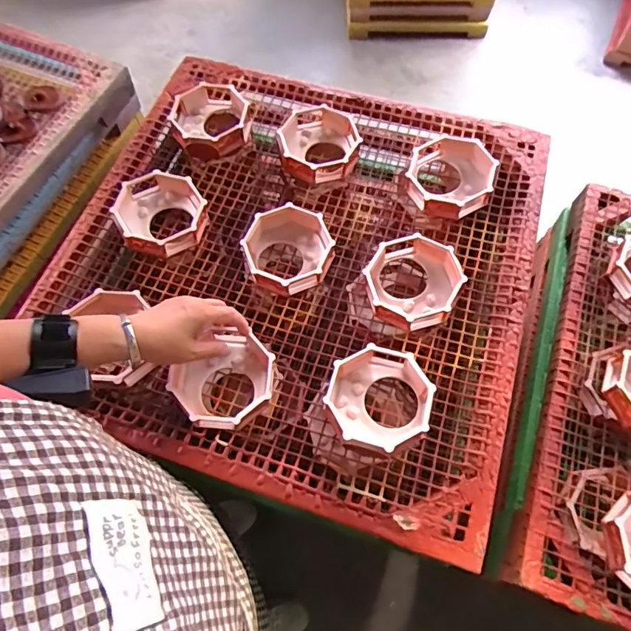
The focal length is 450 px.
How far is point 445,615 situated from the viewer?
116.0cm

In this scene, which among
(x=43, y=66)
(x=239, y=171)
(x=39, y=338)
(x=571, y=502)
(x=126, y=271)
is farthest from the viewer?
(x=43, y=66)

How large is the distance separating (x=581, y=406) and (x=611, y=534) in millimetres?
150

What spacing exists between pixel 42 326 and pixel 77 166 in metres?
0.54

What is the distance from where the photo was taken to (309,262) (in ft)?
2.12

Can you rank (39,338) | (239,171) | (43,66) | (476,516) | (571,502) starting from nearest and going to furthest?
(39,338) < (476,516) < (571,502) < (239,171) < (43,66)

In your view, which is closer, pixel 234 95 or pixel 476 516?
pixel 476 516

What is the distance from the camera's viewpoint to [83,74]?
84.4 cm

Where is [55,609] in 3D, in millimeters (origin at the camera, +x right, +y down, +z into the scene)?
(-112, 127, 195)

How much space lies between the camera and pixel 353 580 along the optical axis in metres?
1.17

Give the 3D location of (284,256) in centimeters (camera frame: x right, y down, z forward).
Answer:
(-4.5, -8.6, 66.7)

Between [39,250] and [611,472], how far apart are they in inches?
37.65

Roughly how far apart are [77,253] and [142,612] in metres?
0.54

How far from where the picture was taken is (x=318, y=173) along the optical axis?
2.241 feet

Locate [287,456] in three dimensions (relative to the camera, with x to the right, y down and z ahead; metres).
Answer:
(-0.033, 0.165, 0.531)

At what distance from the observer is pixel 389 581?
1.16 metres

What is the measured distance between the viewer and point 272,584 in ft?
3.79

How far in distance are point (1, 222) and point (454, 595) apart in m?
1.30

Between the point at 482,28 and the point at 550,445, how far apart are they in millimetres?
1982

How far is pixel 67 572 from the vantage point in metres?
0.21

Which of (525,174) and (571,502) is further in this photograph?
(525,174)

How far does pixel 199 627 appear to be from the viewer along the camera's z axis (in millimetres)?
276

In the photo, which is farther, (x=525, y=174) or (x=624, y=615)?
(x=525, y=174)
